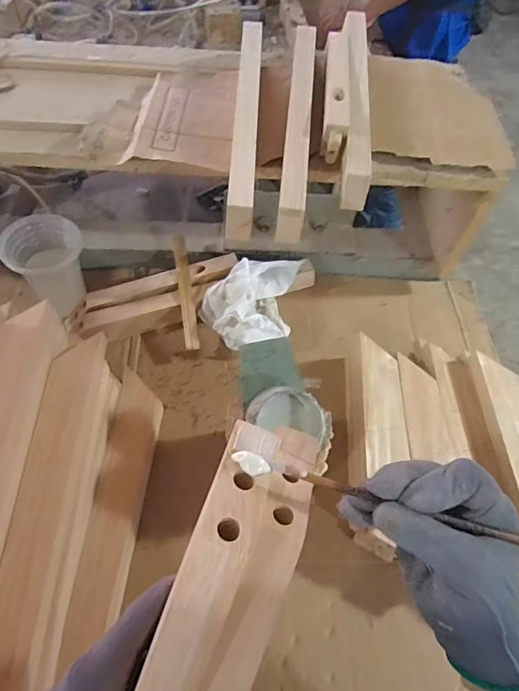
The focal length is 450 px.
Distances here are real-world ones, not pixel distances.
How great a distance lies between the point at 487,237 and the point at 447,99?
63.06 inches

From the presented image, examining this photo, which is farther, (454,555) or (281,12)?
(281,12)

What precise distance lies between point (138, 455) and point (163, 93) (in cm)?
53.7

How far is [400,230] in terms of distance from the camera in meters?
0.891

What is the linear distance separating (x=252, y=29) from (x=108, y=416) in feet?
2.053

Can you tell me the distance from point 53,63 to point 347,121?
0.528m

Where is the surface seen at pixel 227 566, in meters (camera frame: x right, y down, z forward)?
(-0.016, 0.109, 0.220)

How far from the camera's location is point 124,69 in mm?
756

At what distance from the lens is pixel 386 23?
1207 mm

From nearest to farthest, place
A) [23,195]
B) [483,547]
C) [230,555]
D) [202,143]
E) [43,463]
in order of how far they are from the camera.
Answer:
[230,555] → [483,547] → [43,463] → [202,143] → [23,195]

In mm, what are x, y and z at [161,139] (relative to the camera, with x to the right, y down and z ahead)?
(-134, -282, 620)

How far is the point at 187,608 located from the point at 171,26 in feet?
4.729

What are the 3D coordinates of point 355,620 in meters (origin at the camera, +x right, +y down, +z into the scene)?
(0.123, 0.353, 0.573)

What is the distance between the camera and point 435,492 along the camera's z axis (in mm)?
244

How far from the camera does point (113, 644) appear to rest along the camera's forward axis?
258mm

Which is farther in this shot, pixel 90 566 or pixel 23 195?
pixel 23 195

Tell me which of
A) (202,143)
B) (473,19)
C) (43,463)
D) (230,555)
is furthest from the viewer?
(473,19)

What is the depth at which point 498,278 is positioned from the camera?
1956mm

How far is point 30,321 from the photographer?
53.7 centimetres

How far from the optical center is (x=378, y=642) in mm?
562

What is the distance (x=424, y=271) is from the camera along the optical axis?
0.881 metres

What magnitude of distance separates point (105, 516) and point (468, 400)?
519 millimetres

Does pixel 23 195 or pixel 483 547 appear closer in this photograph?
pixel 483 547
